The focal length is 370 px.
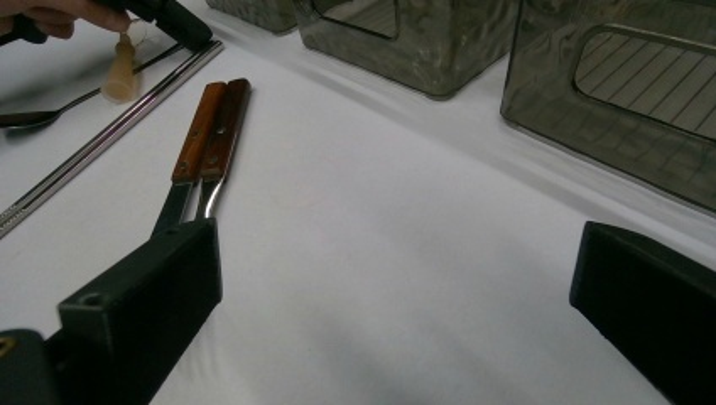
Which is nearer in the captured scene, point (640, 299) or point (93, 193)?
point (640, 299)

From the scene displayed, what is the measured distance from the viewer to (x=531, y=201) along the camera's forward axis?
0.168 meters

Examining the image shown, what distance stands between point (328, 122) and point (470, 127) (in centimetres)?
8.6

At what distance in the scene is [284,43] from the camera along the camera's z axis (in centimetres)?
31.3

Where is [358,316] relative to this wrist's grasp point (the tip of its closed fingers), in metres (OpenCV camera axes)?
(-0.008, 0.039, 0.034)

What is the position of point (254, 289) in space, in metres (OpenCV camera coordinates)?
(-0.046, 0.039, 0.162)

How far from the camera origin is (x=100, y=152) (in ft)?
0.827

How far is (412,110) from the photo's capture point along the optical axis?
0.224 m

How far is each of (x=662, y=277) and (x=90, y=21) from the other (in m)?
0.367

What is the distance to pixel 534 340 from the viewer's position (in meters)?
0.129

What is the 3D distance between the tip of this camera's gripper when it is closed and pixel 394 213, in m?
0.064

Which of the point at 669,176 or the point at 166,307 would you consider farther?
the point at 669,176

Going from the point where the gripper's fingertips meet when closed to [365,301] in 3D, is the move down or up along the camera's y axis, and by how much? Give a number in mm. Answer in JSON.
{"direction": "down", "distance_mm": 34}

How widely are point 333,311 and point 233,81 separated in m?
0.192

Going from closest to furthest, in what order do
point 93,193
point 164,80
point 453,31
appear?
point 453,31, point 93,193, point 164,80

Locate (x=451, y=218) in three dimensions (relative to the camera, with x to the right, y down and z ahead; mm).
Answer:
(43, 7, 169)

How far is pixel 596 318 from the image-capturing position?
8.2 cm

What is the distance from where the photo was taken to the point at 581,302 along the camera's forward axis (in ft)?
0.282

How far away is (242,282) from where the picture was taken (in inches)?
6.50

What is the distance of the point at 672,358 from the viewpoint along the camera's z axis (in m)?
0.066

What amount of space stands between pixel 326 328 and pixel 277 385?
27 millimetres

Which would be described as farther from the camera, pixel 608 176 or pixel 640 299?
pixel 608 176

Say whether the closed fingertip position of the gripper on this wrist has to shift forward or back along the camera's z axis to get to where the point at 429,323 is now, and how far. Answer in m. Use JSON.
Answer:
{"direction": "forward", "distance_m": 0.027}

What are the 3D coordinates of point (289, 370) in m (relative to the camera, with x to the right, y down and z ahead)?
(-0.025, 0.063, 0.137)

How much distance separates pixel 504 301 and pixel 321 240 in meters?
0.082

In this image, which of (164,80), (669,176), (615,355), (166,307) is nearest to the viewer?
(166,307)

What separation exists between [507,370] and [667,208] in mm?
102
